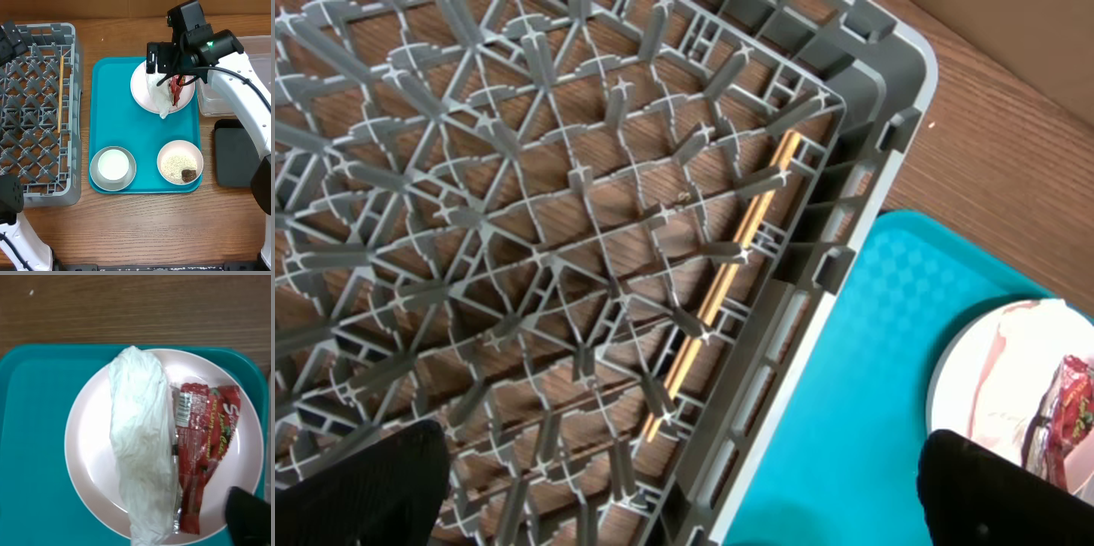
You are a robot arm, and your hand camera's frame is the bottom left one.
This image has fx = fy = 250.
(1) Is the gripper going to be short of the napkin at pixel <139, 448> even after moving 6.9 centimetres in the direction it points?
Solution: Yes.
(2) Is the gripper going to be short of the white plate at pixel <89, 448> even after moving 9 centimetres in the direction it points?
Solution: Yes.
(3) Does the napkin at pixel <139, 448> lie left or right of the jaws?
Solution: right
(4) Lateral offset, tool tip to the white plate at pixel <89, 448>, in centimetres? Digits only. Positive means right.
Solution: -2.2
